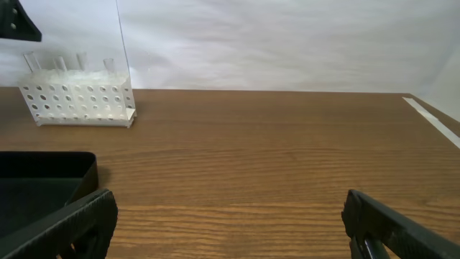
lateral correction for the black tray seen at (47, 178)	left: 0.27 m
gripper advance to level with the black tray	0.15 m
